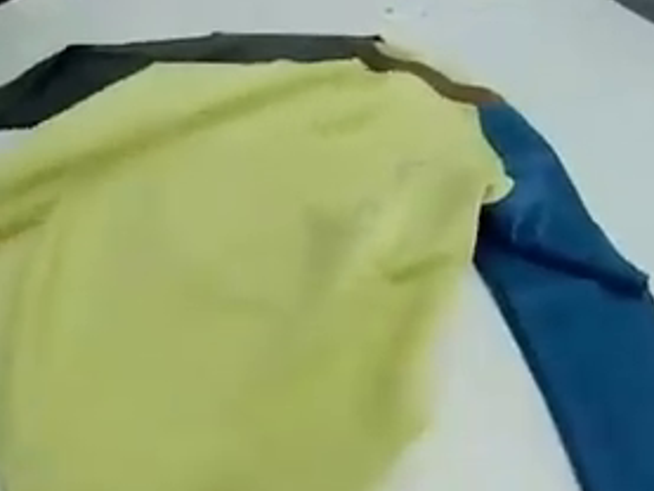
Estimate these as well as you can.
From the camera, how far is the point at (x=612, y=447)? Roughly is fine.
The z-distance from the camera to the point at (x=612, y=447) is 211 mm.

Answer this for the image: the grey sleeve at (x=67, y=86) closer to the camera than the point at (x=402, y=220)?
No

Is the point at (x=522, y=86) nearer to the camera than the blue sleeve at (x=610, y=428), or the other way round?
In the depth comparison of the blue sleeve at (x=610, y=428) and the point at (x=522, y=86), the closer one is the blue sleeve at (x=610, y=428).

